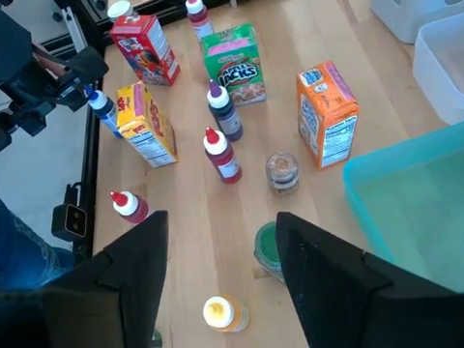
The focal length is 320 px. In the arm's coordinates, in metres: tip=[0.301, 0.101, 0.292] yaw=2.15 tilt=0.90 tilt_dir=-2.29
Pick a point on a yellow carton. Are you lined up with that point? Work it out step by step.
Yellow carton: pixel (147, 123)
Spot straight below the gripper: (290, 307)
Offset right in the image: about -0.143 m
Offset up in the image: about 0.216 m
Image right, in the arm's axes = (cos(yaw), sin(yaw)) = (cos(2.15), sin(2.15)) = (-0.547, 0.837)
Image up, in the arm's axes = (-sin(yaw), cos(yaw)) = (-0.837, -0.547)
Move = offset right * image right + offset up * image up = -0.143 * (-0.547, 0.837) + 0.216 * (-0.837, -0.547) = (-0.103, -0.238) m
Goal = tip + move = (0.301, 0.101) + (-0.103, -0.238) = (0.198, -0.137) m
Length of the move = sqrt((-0.103)^2 + (-0.238)^2) = 0.259 m
Lined up (within 0.02 m)? 0.259 >= 0.02, so no
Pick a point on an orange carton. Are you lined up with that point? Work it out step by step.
Orange carton: pixel (327, 114)
Spot straight below the gripper: (290, 307)
Offset right in the image: about 0.069 m
Offset up in the image: about 0.172 m
Image right, in the arm's axes = (cos(yaw), sin(yaw)) = (cos(2.15), sin(2.15)) = (-0.547, 0.837)
Image up, in the arm's axes = (-sin(yaw), cos(yaw)) = (-0.837, -0.547)
Move = offset right * image right + offset up * image up = 0.069 * (-0.547, 0.837) + 0.172 * (-0.837, -0.547) = (-0.182, -0.036) m
Goal = tip + move = (0.301, 0.101) + (-0.182, -0.036) = (0.119, 0.065) m
Length of the move = sqrt((-0.182)^2 + (-0.036)^2) = 0.186 m
Lined up (within 0.02 m)? 0.186 >= 0.02, so no
